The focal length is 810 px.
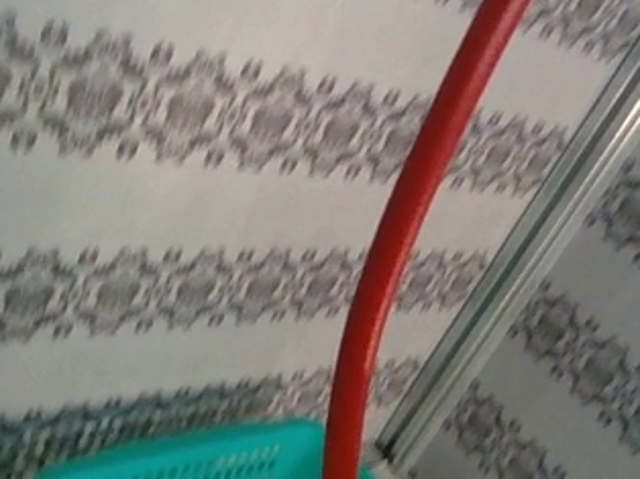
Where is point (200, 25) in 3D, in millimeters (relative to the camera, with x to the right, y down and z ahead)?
(-63, -113, 425)

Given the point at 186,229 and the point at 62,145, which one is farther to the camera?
the point at 186,229

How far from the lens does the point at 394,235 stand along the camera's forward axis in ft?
0.235

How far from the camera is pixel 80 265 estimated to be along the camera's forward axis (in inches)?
18.89

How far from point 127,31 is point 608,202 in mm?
473

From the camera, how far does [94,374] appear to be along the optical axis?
547 millimetres

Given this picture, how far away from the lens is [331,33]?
47.8cm

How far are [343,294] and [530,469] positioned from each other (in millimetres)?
277

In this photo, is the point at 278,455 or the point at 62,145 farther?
the point at 278,455

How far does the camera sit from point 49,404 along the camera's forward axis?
540 mm

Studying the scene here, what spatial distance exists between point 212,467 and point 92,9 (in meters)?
0.346

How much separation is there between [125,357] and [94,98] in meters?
0.209

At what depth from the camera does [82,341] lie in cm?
52.0

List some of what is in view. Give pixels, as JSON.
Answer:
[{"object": "red cable", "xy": [443, 125]}]

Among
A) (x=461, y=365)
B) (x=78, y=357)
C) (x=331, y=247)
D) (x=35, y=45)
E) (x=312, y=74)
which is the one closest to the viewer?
(x=35, y=45)

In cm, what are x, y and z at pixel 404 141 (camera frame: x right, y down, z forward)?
(6.1, -7.0, 58.1)

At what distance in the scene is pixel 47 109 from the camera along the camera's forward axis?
1.322 feet

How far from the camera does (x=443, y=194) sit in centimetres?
64.9
